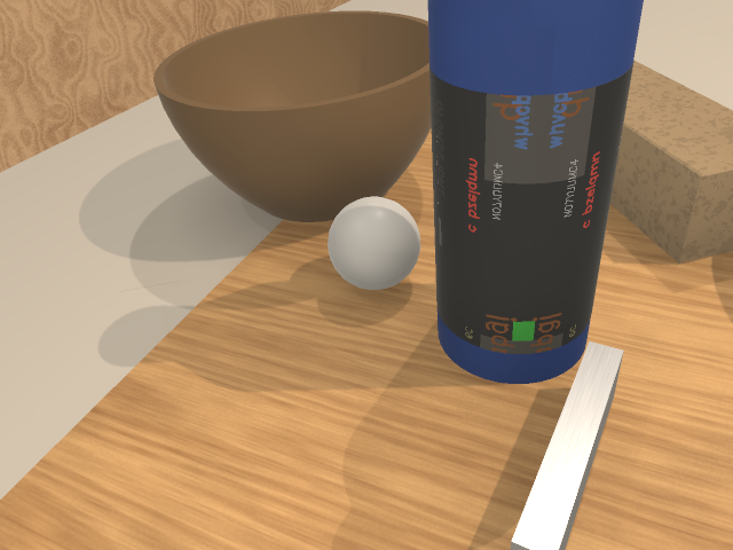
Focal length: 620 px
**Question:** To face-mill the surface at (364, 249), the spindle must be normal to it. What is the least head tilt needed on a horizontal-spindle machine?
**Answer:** about 28°

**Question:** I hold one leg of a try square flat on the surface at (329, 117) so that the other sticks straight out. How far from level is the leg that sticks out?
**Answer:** about 4°

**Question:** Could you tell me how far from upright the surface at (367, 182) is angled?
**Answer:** about 31°

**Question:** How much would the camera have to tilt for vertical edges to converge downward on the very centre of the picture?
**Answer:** about 53°

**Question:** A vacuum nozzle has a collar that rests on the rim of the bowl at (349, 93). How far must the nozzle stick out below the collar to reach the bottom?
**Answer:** about 0.07 m

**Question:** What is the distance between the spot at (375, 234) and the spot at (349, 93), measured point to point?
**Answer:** about 0.16 m

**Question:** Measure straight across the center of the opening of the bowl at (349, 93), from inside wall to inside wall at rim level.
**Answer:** about 0.14 m

